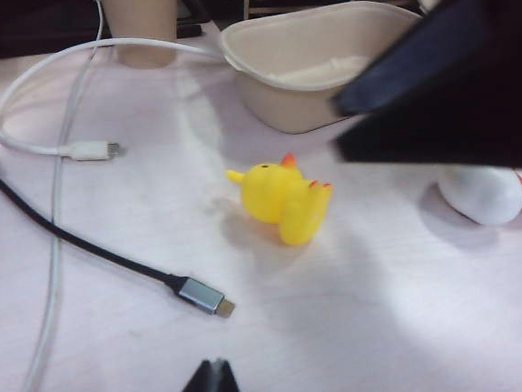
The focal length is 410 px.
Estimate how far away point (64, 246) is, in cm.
22.5
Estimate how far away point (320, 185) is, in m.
0.216
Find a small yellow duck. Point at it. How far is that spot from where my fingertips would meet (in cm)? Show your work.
Where the fingertips would meet: at (217, 374), depth ~ 9.5 cm
Small yellow duck: at (279, 196), depth ~ 21.7 cm
Ahead = object depth - fingertip depth = 21.7 - 9.5 = 12.2 cm
Right of the fingertips ~ 2.1 cm
Down from the fingertips ~ -4.5 cm
Straight-line distance = sqrt(ahead**2 + right**2 + down**2) = sqrt(12.2**2 + 2.1**2 + (-4.5)**2) = 13.2 cm
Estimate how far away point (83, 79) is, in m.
0.348
